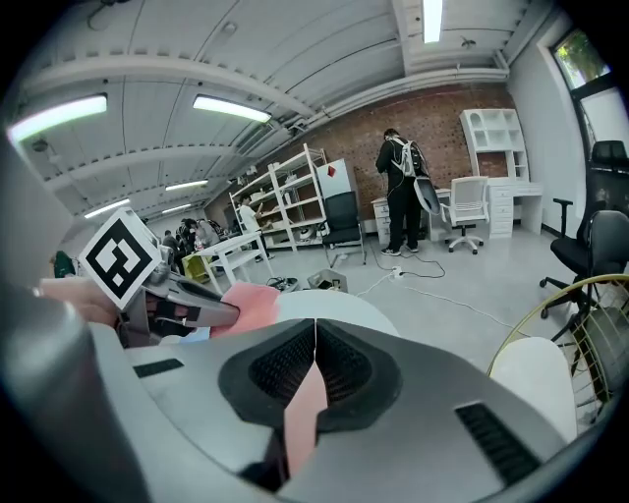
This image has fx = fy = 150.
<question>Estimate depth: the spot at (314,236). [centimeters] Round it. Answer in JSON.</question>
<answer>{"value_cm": 305}</answer>
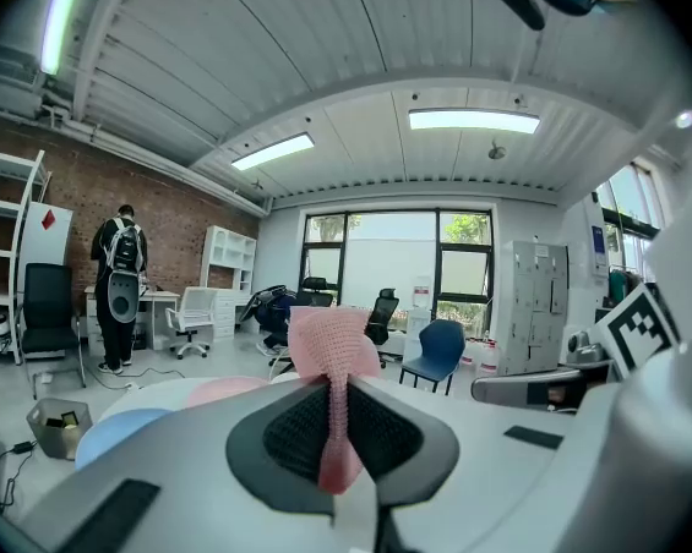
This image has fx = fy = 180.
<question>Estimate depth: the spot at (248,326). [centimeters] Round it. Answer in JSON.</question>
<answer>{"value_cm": 312}</answer>
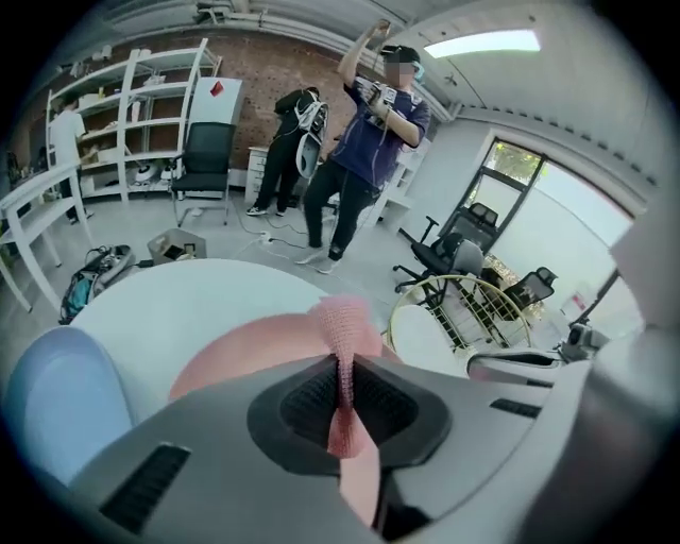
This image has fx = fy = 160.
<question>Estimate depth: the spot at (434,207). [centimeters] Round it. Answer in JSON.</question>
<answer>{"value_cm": 250}</answer>
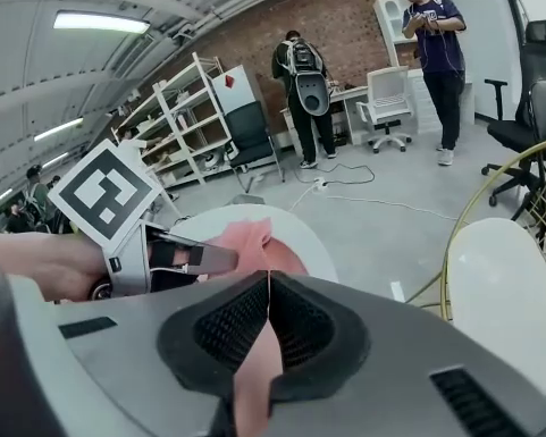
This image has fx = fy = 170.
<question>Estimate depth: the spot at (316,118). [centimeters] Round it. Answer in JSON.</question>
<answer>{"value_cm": 167}</answer>
